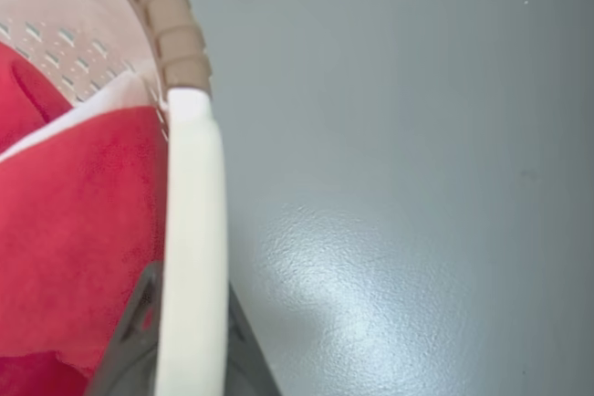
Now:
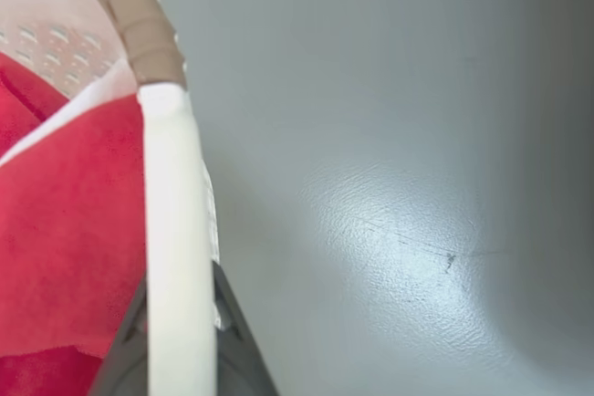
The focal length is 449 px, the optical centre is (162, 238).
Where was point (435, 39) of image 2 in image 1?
[539, 138]
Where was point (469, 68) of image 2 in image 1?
out of view
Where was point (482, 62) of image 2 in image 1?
out of view
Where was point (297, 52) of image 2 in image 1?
[300, 134]
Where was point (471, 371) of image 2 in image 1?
out of view
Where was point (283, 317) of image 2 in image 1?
out of view
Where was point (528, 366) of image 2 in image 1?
out of view
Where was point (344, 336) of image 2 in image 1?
out of view
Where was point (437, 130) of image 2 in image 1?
[537, 298]
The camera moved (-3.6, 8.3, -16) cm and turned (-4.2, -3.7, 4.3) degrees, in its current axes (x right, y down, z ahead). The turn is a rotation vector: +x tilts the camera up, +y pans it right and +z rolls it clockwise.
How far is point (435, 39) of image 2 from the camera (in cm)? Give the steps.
Match in image 1: (539, 138)
Lens distortion: too large to triangulate
Depth ≈ 33.7 cm
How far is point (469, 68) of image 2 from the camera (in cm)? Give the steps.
Match in image 1: out of view, so can't triangulate
Depth ≈ 33.2 cm
